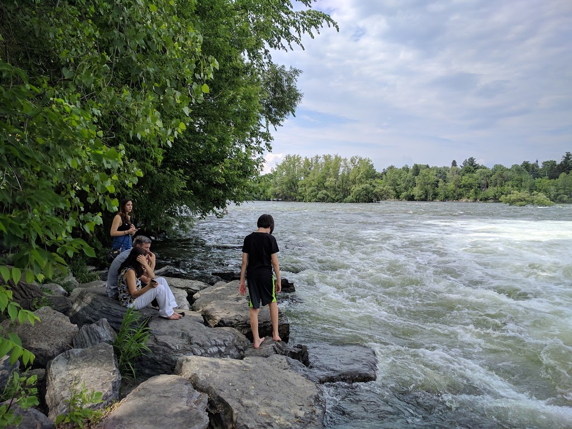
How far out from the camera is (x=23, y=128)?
2.66 metres

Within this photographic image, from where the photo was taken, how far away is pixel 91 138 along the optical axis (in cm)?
331

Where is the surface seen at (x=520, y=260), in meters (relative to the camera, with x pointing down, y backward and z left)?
(1.85, -13.92, -9.38)

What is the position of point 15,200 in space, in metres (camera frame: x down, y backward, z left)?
(-0.10, -2.38, 1.85)

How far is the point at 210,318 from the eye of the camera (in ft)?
22.6

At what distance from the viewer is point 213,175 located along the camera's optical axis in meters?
13.1

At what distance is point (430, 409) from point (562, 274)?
10.6m

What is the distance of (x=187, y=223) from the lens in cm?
1998

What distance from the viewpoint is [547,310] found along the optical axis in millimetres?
8805

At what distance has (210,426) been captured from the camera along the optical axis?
3.94m

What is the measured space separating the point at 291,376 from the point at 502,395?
3.27m

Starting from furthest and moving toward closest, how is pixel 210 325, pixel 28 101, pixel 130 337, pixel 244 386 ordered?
pixel 210 325
pixel 130 337
pixel 244 386
pixel 28 101

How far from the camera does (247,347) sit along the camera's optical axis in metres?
5.93

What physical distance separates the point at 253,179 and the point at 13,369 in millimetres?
11164

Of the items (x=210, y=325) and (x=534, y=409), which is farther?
(x=210, y=325)

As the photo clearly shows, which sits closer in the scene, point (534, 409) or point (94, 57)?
point (94, 57)

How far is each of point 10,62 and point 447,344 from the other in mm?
8515

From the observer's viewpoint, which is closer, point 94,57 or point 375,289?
point 94,57

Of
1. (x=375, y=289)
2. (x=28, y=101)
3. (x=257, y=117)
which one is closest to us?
(x=28, y=101)

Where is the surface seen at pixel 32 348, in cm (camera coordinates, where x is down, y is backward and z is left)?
(172, -447, 326)

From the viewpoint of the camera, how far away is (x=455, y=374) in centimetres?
572

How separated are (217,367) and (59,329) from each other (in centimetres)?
233

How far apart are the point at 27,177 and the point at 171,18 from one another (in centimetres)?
236
